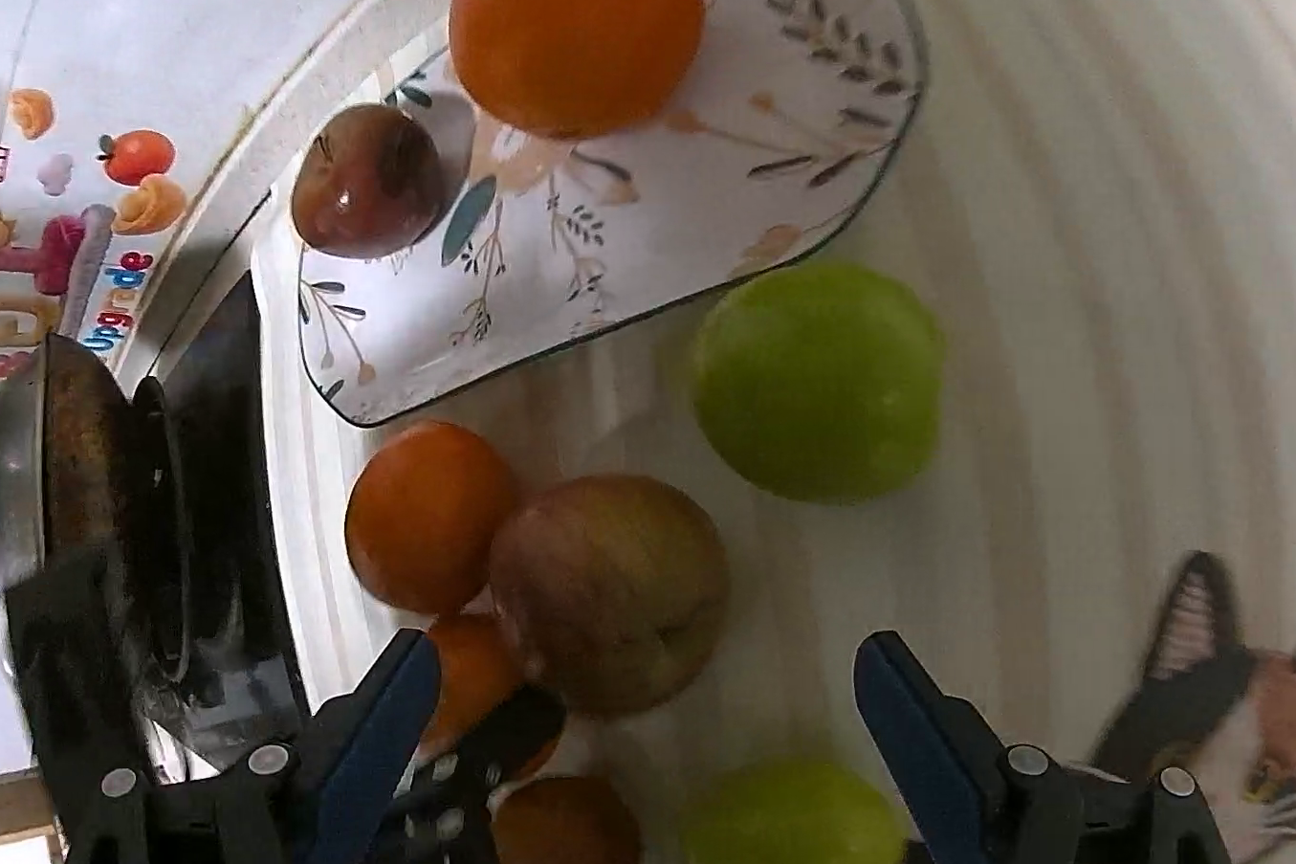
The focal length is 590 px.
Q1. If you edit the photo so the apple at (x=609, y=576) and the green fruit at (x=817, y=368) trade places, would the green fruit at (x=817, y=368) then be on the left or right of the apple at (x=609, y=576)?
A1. Left.

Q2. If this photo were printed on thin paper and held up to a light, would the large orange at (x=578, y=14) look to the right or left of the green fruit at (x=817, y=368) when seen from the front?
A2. Left.

